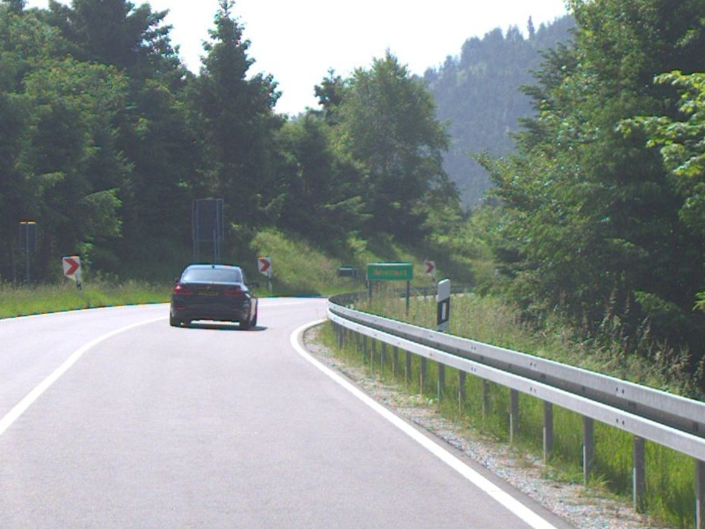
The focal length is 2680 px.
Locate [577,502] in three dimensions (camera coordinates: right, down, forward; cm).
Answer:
(140, 147, 1680)

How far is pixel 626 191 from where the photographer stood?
47.3 meters

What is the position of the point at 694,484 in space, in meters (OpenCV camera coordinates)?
(2.06, 1.32, 16.32)

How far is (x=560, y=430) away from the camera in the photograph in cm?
2173

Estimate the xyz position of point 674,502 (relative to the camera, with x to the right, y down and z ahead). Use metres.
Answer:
(1.92, 1.41, 16.15)

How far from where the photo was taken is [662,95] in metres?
46.8

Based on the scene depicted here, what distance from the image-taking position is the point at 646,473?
18204mm

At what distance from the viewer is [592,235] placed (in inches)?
1846

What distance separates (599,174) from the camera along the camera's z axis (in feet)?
152

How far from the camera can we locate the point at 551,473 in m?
18.9

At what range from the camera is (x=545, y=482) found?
18.3 metres

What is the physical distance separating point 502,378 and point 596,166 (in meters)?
27.3

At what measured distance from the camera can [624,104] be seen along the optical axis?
47136mm
